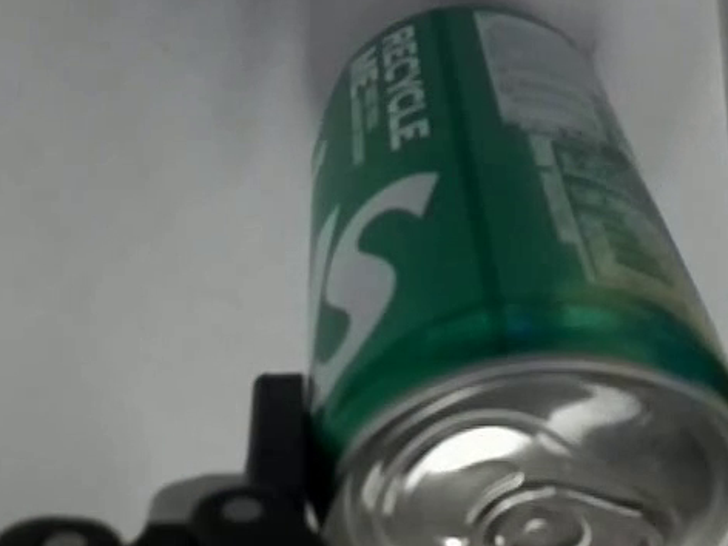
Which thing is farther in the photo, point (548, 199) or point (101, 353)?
point (101, 353)

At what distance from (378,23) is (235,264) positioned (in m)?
0.06

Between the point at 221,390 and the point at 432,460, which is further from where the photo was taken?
the point at 221,390

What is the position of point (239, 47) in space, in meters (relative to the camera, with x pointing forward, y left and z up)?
(0.228, 0.025, 0.046)

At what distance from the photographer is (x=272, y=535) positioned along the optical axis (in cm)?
11.4

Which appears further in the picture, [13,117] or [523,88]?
[13,117]

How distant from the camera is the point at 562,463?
5.48 inches

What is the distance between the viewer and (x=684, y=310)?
14.6 cm

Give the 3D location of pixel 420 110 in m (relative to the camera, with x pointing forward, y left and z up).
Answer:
(0.181, -0.009, 0.026)

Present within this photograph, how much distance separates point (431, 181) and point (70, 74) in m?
0.10

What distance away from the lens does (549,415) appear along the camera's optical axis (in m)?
0.14

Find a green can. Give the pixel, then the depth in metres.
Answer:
(519, 187), 0.159 metres

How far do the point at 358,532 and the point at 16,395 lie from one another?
0.15 metres

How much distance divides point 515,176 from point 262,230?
96 mm

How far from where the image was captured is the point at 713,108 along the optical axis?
0.24m

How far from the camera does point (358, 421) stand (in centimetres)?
13.8

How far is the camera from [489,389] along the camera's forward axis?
0.13 meters

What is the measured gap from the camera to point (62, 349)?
10.16 inches
